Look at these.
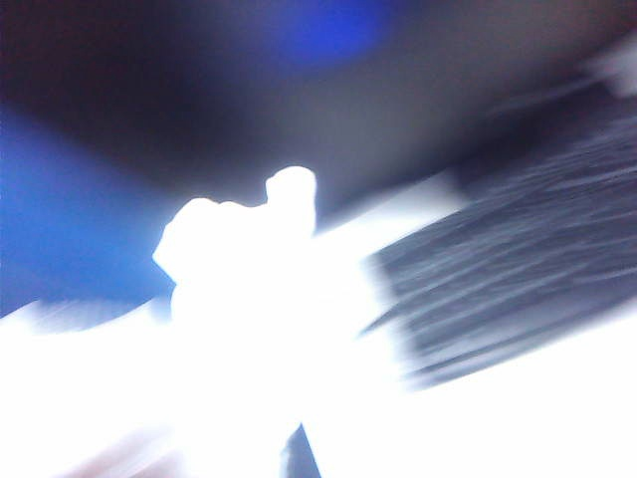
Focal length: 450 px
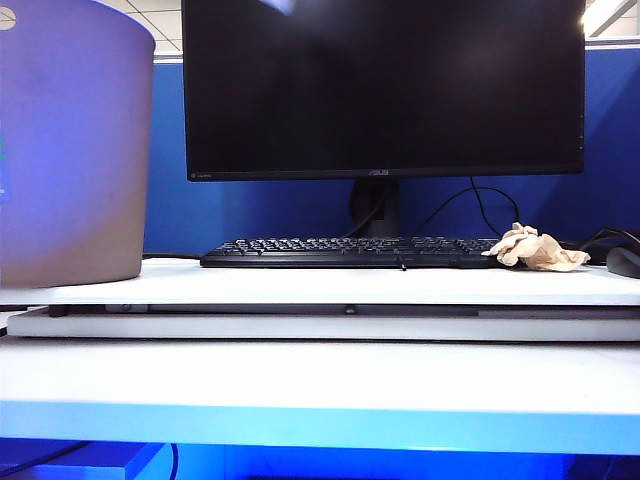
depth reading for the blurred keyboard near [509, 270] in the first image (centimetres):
40
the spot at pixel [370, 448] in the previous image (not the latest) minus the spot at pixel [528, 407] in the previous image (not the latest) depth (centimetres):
6
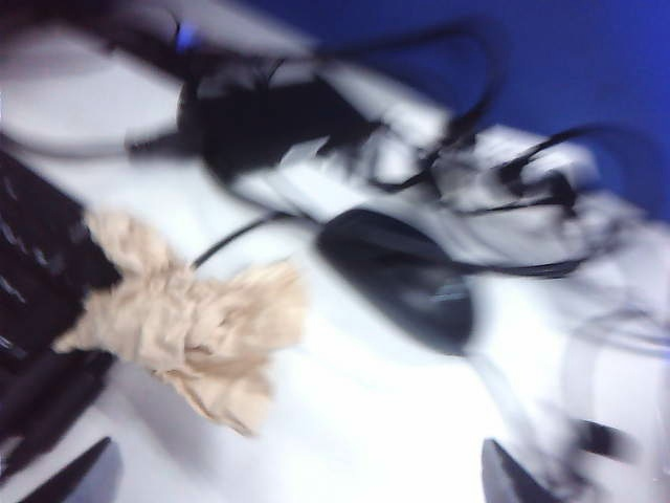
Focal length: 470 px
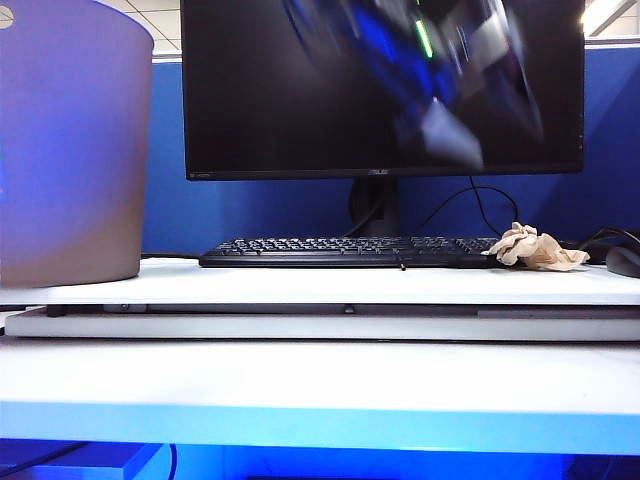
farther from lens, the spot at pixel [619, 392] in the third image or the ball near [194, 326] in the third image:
spot at pixel [619, 392] in the third image
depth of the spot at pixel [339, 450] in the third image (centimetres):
22
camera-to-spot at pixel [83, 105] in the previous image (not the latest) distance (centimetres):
31
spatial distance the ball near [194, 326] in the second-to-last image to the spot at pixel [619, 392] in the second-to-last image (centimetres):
25
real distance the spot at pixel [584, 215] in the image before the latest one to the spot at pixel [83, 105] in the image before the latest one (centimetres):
37
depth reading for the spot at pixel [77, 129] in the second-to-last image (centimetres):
29
